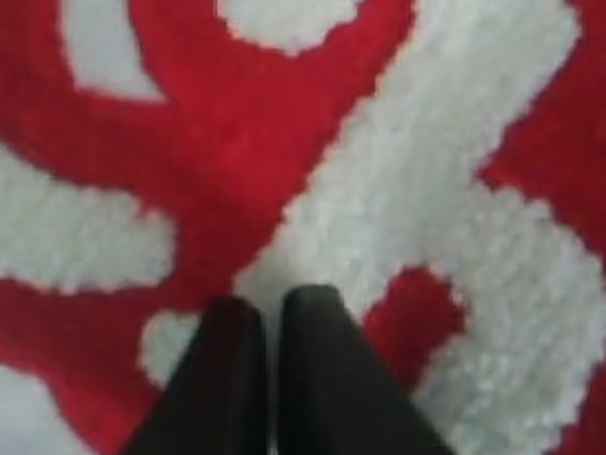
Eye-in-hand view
the surface at x=520, y=247 distance from viewpoint = 12 cm.
distance from the surface at x=520, y=247 to the surface at x=311, y=256 = 2 cm.
viewer distance to the surface at x=311, y=256 = 12 cm.
camera depth of the surface at x=425, y=385 = 12 cm.
depth of the surface at x=240, y=160 = 12 cm.
camera-to-surface at x=600, y=65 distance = 11 cm.
range the surface at x=600, y=65 to the surface at x=271, y=143 = 4 cm.
